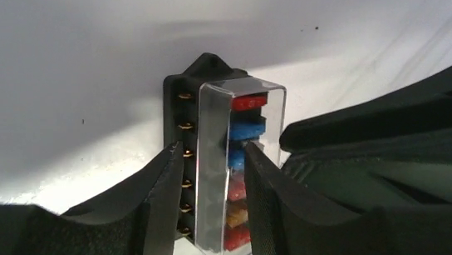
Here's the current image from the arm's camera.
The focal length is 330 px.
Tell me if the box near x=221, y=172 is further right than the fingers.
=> Yes
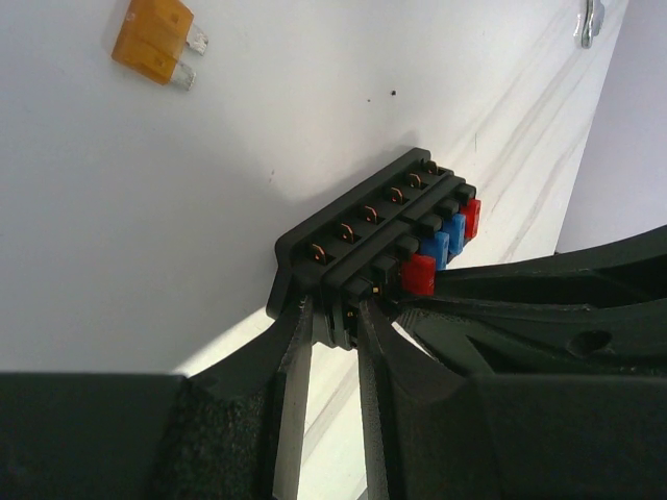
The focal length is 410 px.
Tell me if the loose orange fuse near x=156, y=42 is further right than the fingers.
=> No
